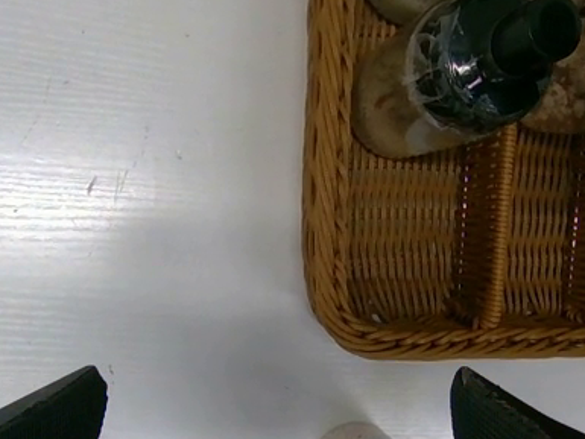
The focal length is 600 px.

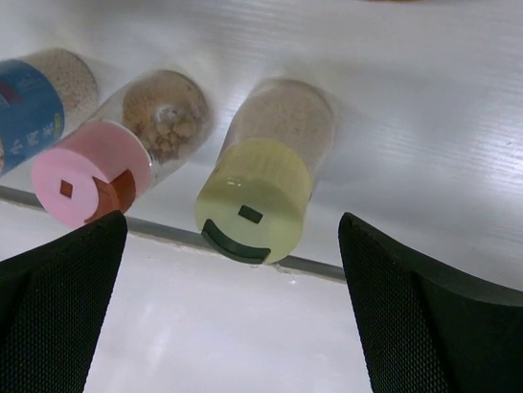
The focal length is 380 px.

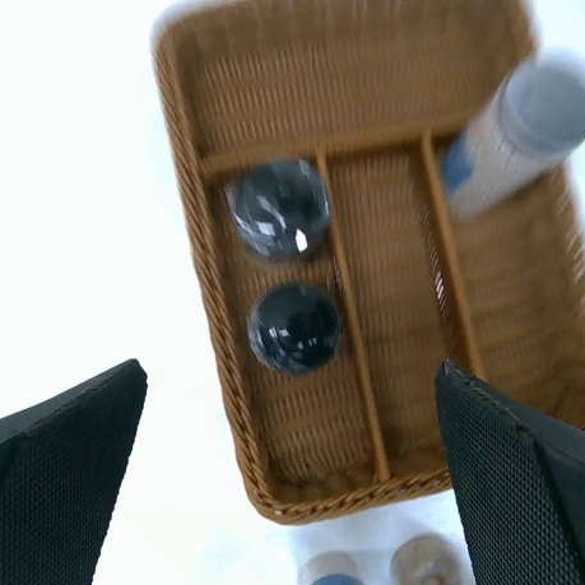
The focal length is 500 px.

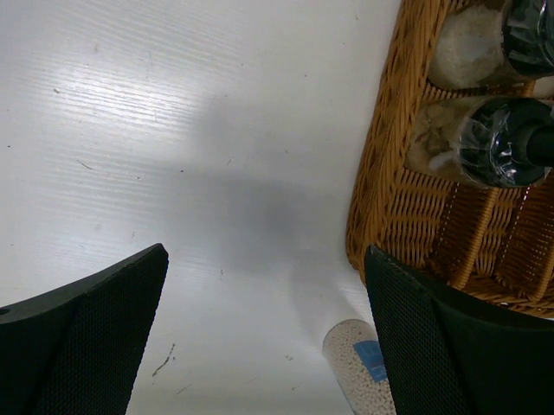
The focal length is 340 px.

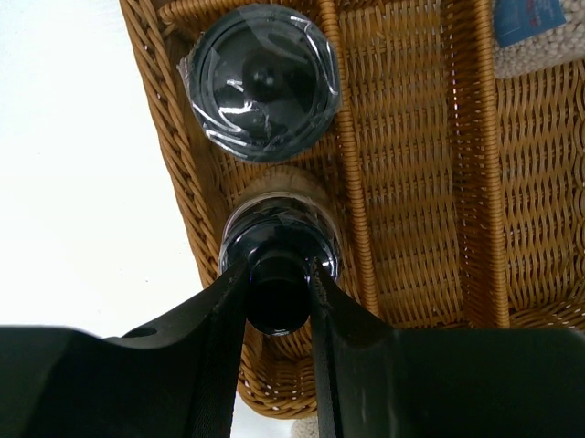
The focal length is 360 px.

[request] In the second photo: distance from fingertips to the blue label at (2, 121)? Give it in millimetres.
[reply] approximately 137 millimeters
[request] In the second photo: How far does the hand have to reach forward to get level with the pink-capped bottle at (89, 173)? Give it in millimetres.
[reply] approximately 24 millimeters
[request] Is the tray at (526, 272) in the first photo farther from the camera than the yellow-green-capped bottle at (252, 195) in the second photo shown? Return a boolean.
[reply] true
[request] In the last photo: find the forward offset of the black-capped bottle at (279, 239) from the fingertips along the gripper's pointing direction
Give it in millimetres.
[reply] approximately 10 millimeters
